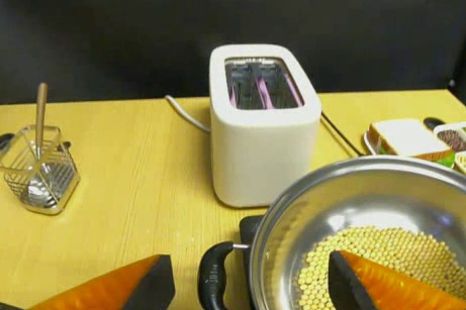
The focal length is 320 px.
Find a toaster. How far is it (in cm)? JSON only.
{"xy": [262, 127], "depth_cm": 32.9}
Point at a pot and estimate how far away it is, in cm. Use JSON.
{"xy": [391, 246], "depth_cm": 28.7}
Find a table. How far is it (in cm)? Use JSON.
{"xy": [109, 217], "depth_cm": 38.7}
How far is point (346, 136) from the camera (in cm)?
53.6
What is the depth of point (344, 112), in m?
0.606
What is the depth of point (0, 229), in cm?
33.5
